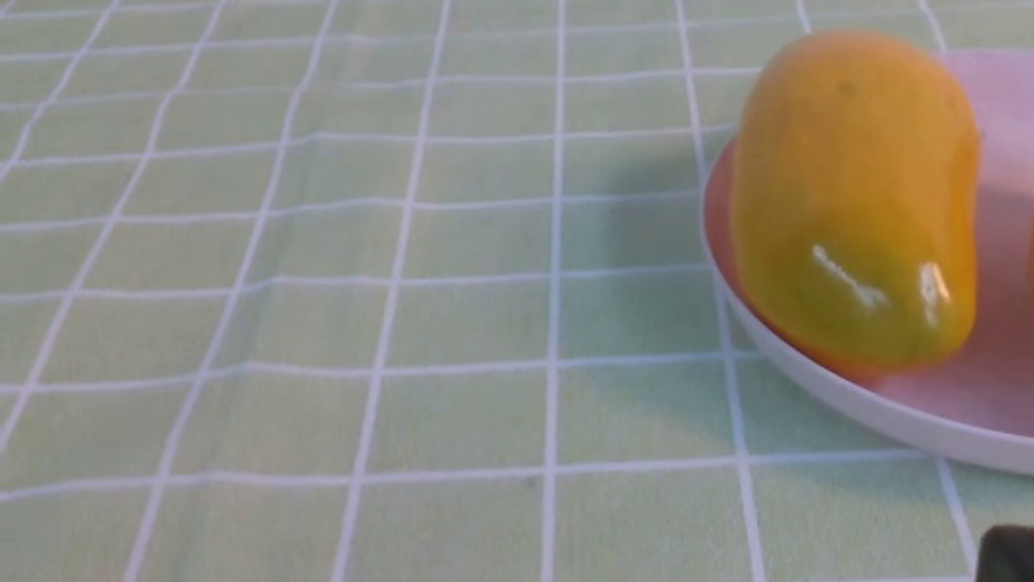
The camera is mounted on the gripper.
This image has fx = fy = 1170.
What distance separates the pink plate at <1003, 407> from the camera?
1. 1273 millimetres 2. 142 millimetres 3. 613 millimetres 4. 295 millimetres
4
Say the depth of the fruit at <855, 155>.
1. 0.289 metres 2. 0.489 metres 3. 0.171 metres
1
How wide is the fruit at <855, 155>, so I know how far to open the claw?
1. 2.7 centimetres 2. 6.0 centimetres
2
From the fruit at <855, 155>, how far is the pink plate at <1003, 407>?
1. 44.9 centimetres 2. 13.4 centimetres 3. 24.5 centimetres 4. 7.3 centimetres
4
